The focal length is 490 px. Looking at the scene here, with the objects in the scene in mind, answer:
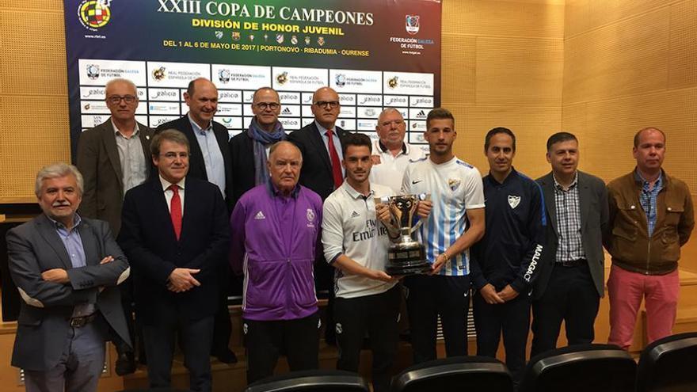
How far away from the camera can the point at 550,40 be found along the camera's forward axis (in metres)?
5.75

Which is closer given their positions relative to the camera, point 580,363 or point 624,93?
point 580,363

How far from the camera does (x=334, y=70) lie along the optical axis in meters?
4.85

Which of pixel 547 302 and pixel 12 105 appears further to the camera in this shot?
pixel 12 105

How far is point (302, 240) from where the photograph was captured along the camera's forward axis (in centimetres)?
250

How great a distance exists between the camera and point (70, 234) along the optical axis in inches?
85.8

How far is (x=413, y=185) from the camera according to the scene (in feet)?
9.02

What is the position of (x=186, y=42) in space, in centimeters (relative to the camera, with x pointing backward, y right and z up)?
(-442, -145, 137)

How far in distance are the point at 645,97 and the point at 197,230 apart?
441 centimetres

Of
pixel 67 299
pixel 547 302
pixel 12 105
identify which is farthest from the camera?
pixel 12 105

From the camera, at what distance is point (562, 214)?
295 centimetres

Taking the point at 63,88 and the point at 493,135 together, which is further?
the point at 63,88

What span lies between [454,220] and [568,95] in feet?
12.8

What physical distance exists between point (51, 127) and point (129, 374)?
2607 millimetres

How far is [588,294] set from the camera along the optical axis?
2918 mm

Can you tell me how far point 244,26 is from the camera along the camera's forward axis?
4566mm

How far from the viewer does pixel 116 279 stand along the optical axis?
2.19m

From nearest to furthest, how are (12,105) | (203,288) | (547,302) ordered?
(203,288) < (547,302) < (12,105)

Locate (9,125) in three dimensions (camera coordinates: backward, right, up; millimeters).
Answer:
(-4375, -3002, 624)

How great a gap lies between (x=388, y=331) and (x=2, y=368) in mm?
2377

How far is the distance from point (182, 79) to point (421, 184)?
9.05 feet

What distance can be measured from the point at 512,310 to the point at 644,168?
132 centimetres

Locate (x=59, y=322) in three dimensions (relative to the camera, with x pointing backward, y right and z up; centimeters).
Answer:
(-209, -122, -54)
